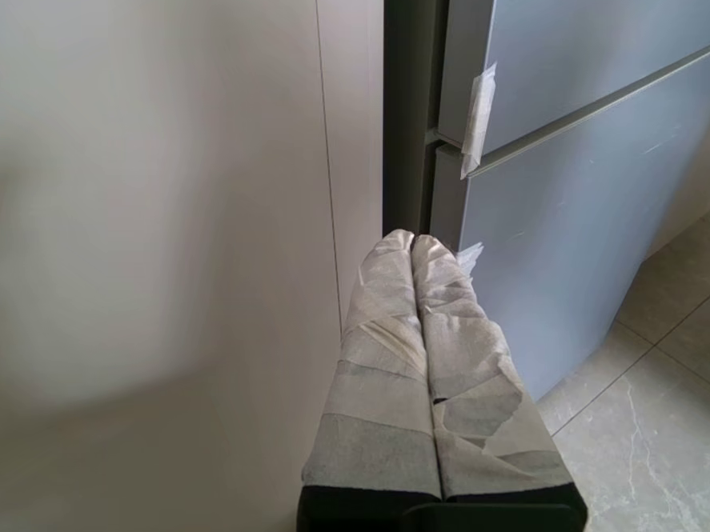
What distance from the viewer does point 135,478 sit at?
566 mm

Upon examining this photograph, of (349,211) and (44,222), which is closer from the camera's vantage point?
(44,222)

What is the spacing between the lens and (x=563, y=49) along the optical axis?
0.489 m

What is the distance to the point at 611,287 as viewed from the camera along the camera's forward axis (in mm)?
1020

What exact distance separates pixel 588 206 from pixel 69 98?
637 mm

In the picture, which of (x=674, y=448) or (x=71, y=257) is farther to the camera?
(x=674, y=448)

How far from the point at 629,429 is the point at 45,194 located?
1.224 meters

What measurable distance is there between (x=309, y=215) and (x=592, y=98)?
34.7 cm

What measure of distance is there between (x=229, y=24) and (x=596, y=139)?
1.501 feet

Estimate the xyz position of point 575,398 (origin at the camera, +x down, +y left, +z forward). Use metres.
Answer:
(0.311, -0.520, 1.212)

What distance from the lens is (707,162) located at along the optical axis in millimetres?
1215

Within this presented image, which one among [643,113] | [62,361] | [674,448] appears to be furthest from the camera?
[674,448]

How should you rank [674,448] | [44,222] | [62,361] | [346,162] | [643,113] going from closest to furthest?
1. [44,222]
2. [62,361]
3. [346,162]
4. [643,113]
5. [674,448]

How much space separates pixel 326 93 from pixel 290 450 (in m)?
0.524

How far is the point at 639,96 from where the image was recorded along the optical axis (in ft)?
2.085

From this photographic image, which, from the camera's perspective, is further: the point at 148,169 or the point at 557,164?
the point at 557,164

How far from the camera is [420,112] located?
0.517 meters

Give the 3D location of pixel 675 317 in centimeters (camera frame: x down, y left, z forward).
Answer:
(13.7, -85.8, 137.7)

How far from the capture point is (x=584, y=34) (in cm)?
49.8

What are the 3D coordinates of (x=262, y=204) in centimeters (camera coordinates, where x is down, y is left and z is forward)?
(-5.5, 8.2, 47.2)

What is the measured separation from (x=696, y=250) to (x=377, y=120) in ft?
4.767

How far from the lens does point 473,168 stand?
1.671 feet

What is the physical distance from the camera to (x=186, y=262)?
1.486 feet
